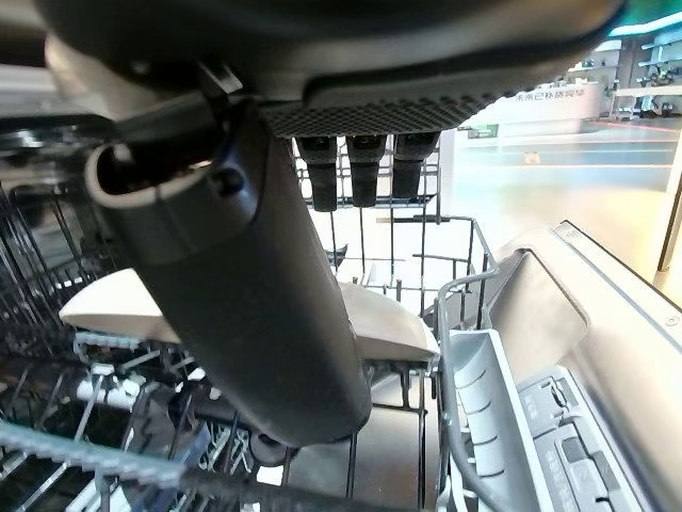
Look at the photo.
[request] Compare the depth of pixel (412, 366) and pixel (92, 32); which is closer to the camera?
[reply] pixel (92, 32)
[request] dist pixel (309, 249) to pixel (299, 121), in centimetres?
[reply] 2.6 cm
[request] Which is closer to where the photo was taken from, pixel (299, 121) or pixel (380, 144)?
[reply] pixel (299, 121)
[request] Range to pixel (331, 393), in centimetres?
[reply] 8.7 cm
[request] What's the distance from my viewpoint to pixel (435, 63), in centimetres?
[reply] 5.0 cm
